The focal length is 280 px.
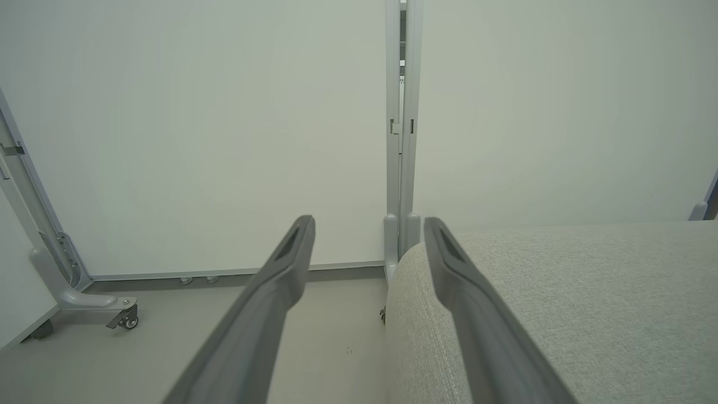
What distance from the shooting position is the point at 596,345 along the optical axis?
23.6 cm

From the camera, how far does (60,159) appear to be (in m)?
0.695

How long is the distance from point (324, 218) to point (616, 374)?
66.1 centimetres

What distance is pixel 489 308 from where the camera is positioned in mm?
70

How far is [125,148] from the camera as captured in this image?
27.36 inches

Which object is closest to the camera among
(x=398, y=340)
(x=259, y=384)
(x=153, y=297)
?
(x=259, y=384)

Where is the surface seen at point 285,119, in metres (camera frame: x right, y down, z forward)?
(-0.179, -0.205, 0.687)

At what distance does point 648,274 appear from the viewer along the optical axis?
0.306 meters

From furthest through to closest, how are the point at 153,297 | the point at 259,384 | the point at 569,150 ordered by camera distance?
1. the point at 153,297
2. the point at 569,150
3. the point at 259,384

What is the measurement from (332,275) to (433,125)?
560 mm

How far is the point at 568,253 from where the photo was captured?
0.363 metres

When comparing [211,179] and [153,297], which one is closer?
[211,179]

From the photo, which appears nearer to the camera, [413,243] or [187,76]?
[187,76]

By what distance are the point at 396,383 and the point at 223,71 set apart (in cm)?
70.9

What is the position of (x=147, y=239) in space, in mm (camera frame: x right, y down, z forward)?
(-616, 111, 796)

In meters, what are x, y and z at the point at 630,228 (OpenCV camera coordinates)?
(0.434, 0.041, 0.423)

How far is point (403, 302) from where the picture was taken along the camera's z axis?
389mm

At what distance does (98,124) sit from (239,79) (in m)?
0.382

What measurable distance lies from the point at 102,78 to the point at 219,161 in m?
0.320

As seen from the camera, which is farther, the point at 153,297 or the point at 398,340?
the point at 153,297

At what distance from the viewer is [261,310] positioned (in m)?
0.069

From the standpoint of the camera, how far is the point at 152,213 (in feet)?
2.512

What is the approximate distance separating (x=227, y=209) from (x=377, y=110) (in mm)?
492
